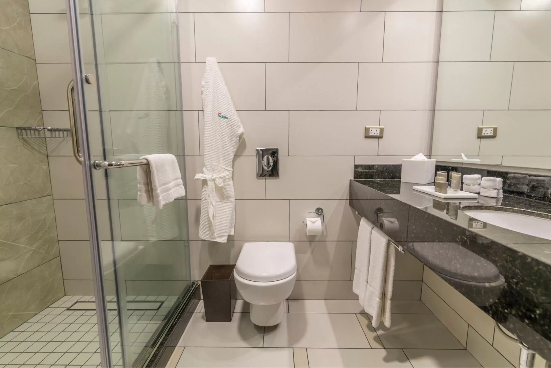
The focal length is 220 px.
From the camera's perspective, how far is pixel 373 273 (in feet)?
4.11

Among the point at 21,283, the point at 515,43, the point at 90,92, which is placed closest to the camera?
the point at 90,92

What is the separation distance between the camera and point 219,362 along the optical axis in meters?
1.24

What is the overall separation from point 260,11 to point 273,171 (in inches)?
42.5

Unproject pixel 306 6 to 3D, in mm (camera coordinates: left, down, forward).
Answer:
(-206, -1194, 1512)

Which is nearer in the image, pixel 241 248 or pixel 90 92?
pixel 90 92

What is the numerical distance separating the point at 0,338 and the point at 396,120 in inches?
115

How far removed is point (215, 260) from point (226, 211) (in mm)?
464

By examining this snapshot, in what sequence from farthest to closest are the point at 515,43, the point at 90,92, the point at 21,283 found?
the point at 21,283 > the point at 515,43 > the point at 90,92

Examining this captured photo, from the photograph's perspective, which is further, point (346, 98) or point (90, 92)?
point (346, 98)

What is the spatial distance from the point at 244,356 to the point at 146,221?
3.08 feet

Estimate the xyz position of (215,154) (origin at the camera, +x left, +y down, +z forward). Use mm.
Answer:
(415, -206, 1558)

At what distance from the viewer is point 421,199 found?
1.01 metres

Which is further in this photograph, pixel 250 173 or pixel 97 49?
pixel 250 173

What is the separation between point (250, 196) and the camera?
169cm

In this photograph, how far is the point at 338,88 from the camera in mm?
1593

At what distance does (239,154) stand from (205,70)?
0.61 meters

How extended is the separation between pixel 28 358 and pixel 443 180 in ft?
7.80

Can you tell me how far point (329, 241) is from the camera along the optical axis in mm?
1730

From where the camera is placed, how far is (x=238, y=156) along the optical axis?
1.65 meters

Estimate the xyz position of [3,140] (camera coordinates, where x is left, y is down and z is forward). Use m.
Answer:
(1.71, -0.27, 1.41)

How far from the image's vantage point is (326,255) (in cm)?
174

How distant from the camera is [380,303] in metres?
1.21
